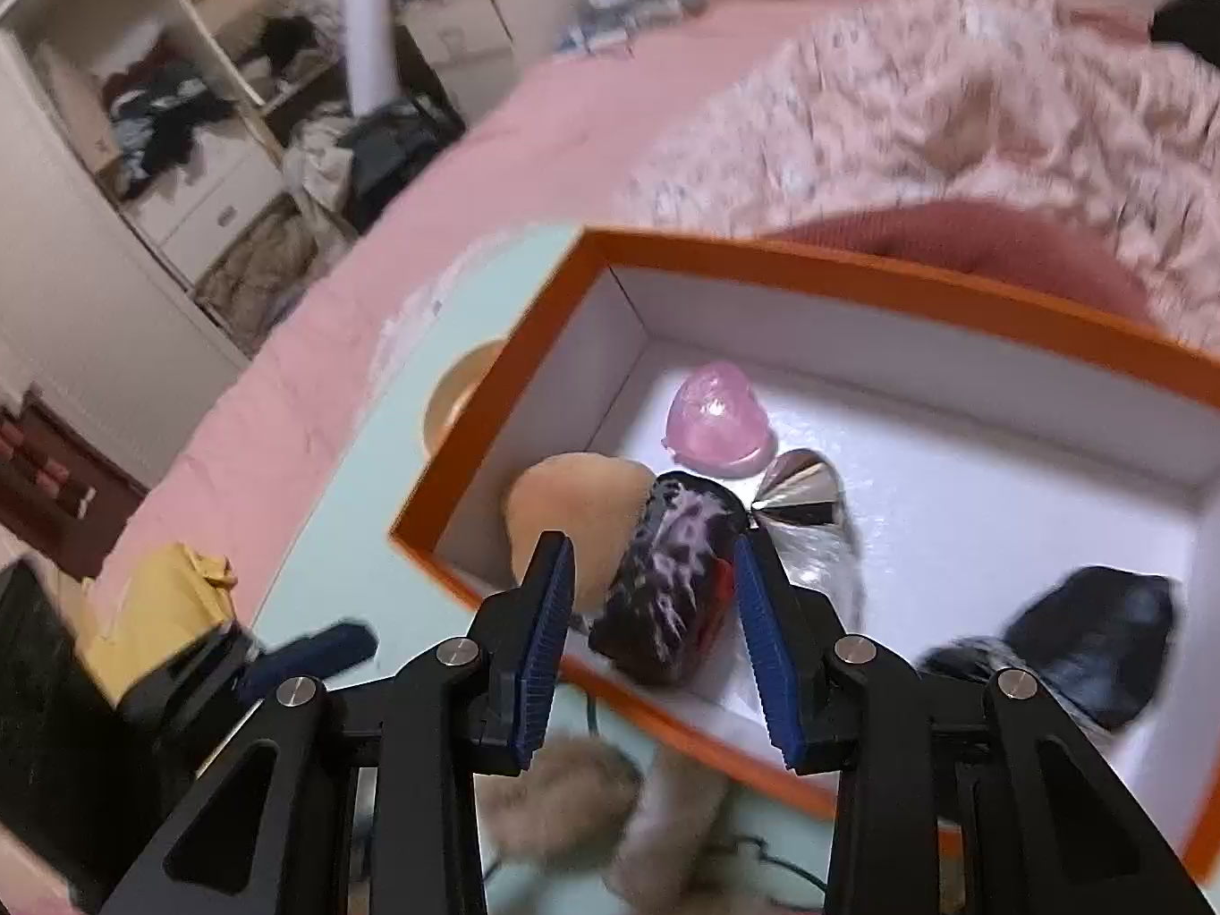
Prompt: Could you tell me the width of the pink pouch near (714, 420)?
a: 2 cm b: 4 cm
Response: b

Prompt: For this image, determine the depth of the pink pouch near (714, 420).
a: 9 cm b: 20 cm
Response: b

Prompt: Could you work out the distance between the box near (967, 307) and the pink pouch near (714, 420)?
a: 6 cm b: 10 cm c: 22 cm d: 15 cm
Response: b

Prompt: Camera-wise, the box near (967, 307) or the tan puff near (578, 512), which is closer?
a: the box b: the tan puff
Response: a

